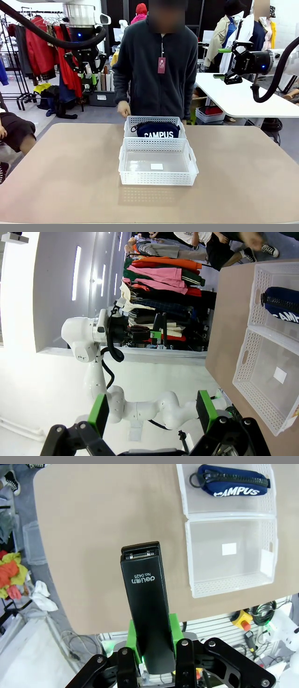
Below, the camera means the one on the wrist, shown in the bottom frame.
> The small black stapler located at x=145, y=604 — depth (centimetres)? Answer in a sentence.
It's roughly 11.7 centimeters from the lens.
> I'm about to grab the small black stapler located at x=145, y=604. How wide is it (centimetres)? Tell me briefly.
Best guess: 2.7 centimeters.
